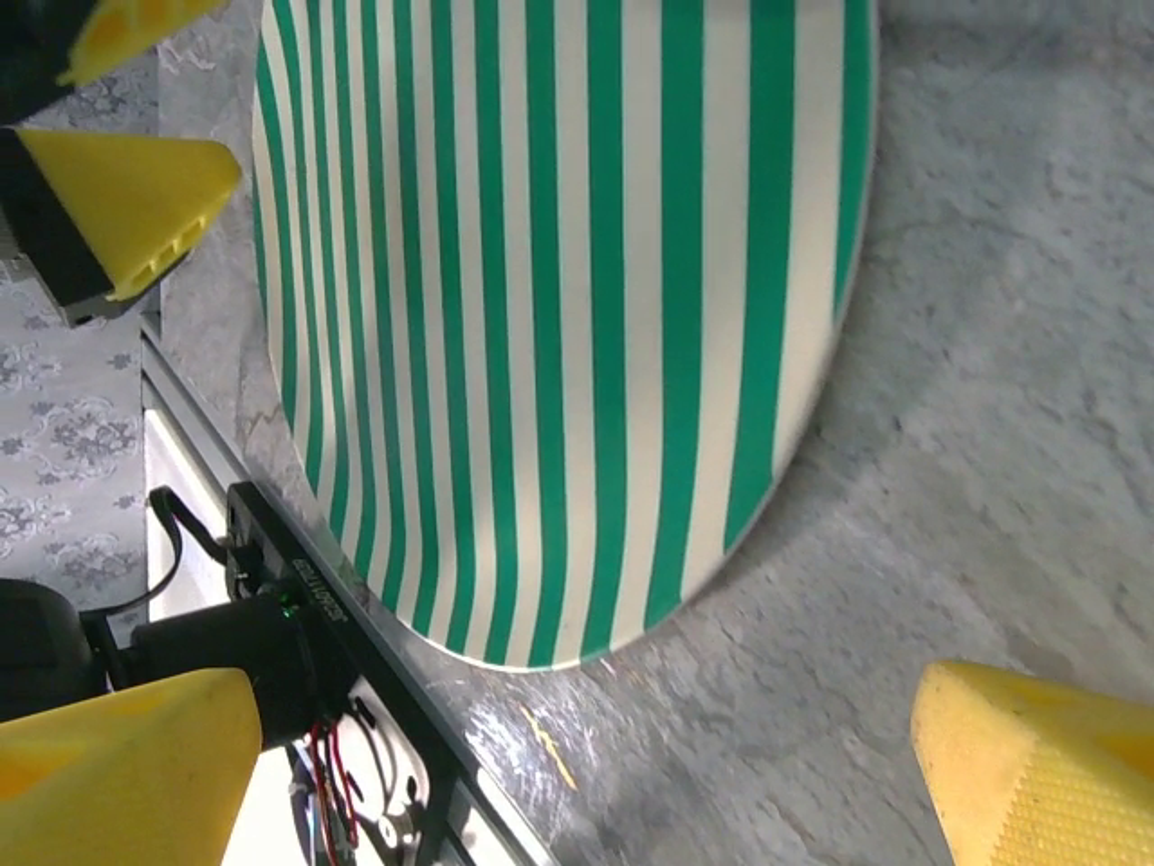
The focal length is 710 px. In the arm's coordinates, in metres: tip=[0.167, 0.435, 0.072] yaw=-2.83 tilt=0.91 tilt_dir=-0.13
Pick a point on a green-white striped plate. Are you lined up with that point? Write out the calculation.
Green-white striped plate: pixel (559, 226)
Where the gripper would land, going straight down: (805, 606)
Gap right in the picture ≈ -0.055 m
Gap up in the picture ≈ 0.076 m
Picture right, in the arm's axes = (cos(yaw), sin(yaw)) = (cos(-2.83), sin(-2.83)) = (-0.952, -0.307)
Picture up, in the arm's axes = (-sin(yaw), cos(yaw)) = (0.307, -0.952)
Move = gap right × picture right + gap up × picture up = -0.055 × (-0.952, -0.307) + 0.076 × (0.307, -0.952) = (0.076, -0.055) m
New position = tip + move = (0.167, 0.435) + (0.076, -0.055) = (0.243, 0.380) m
Length of the move = √(0.076² + (-0.055)²) = 0.094 m
Lined up (within 0.02 m)? 0.094 ≥ 0.02, so no
